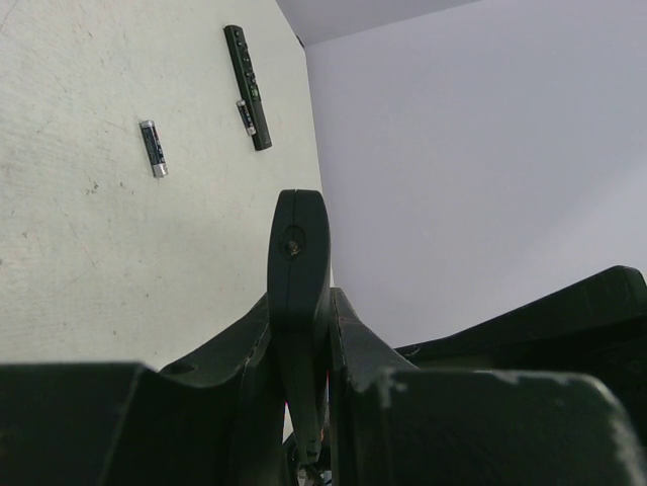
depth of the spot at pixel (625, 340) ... 16cm
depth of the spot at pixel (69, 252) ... 23cm
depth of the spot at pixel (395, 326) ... 84cm
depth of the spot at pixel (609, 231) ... 75cm
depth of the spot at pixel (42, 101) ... 22cm
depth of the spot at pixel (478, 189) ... 81cm
